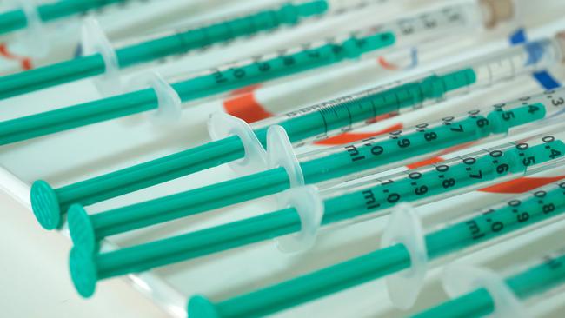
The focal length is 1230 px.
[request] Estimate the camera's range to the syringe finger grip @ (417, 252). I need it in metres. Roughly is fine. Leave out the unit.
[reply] 0.20
